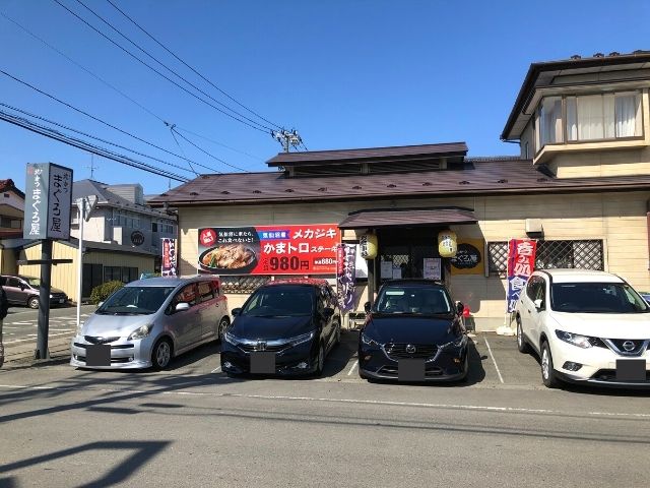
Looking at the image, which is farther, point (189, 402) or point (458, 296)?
point (458, 296)

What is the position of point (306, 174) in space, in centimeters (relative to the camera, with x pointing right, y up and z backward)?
(-62, 230, -1672)

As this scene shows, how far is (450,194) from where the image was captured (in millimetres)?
13453

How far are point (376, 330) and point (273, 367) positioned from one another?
1785 millimetres

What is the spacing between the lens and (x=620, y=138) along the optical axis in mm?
12938

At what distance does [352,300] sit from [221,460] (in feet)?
30.5

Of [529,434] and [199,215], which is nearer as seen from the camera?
[529,434]

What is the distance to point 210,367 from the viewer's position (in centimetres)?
972

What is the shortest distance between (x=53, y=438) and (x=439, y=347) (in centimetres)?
519

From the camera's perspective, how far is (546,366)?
312 inches

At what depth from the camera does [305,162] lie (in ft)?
54.0

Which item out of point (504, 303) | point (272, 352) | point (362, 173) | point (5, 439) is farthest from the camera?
point (362, 173)

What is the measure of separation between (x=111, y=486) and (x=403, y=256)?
1083 centimetres

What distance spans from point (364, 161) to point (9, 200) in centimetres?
3254

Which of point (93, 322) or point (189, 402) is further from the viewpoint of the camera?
point (93, 322)

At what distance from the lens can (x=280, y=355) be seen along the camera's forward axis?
8266mm

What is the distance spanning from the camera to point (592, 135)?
43.5 feet

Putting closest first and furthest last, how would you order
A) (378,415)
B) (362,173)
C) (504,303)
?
1. (378,415)
2. (504,303)
3. (362,173)

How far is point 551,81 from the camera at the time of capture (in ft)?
45.3

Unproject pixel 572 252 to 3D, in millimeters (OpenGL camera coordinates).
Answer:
(6381, -223, -13039)

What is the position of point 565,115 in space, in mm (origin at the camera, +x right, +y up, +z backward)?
(6320, 3381, -13297)

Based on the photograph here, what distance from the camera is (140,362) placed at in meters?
9.05

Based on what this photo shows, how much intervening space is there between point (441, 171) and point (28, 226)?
1114cm
